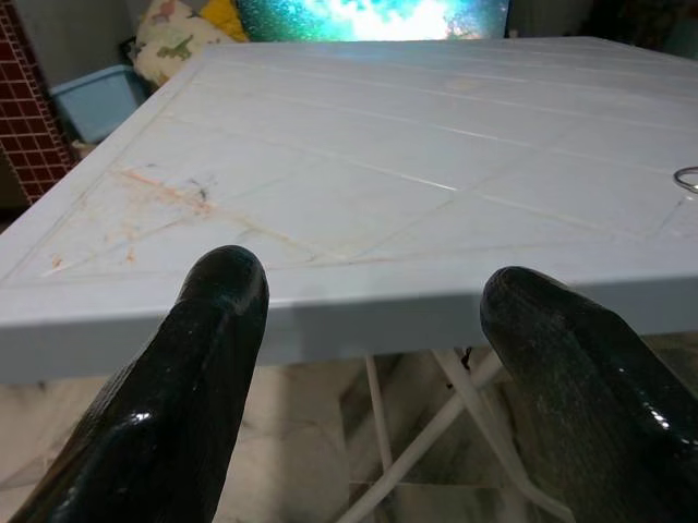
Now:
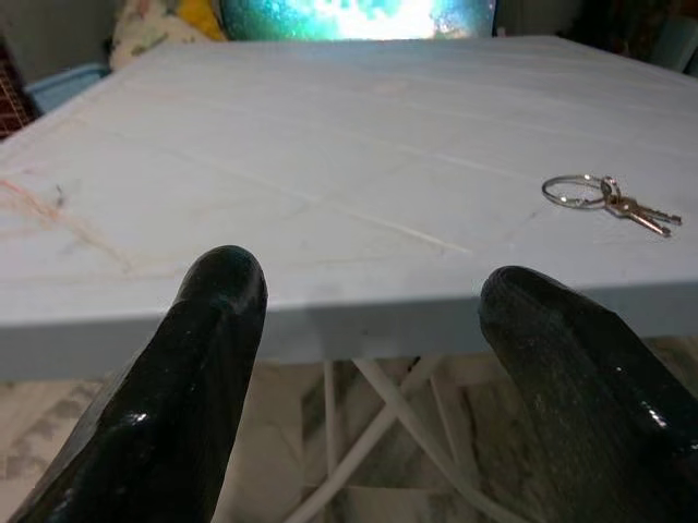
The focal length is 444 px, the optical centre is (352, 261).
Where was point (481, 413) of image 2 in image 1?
[519, 408]
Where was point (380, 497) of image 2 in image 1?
[428, 492]
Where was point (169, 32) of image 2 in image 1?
[194, 33]
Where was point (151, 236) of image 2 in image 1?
[317, 225]
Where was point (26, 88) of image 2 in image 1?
[52, 90]
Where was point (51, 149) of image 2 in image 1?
[161, 145]
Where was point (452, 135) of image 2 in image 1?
[554, 130]
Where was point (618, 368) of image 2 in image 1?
on the gripper
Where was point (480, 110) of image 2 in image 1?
[566, 107]
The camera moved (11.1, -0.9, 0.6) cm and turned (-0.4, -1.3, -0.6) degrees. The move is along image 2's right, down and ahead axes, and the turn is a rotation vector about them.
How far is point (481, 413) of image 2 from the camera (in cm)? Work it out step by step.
Same point in image 1: (519, 408)
Lens distortion: small
Without the rotation = (519, 408) rotated by (0.4, 1.3, 0.6) degrees = (529, 408)
Disparity in x = 529 - 481 = 48 px
Pixels from centre = 529 - 352 = 177 px
Depth = (focal length · move right - pixels from centre · move ahead) / disparity = (444 · 11.1 - 177 · 0.6) / 48 = (4928.4 - 106.2) / 48 = 4822.2 / 48 = 100.5 cm
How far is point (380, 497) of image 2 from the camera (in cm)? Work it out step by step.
Same point in image 1: (428, 492)
Lens distortion: small
Without the rotation = (428, 492) rotated by (0.4, 1.3, 0.6) degrees = (436, 490)
Disparity in x = 436 - 380 = 56 px
Pixels from centre = 436 - 352 = 84 px
Depth = (focal length · move right - pixels from centre · move ahead) / disparity = (444 · 11.1 - 84 · 0.6) / 56 = (4928.4 - 50.4) / 56 = 4878 / 56 = 87.1 cm
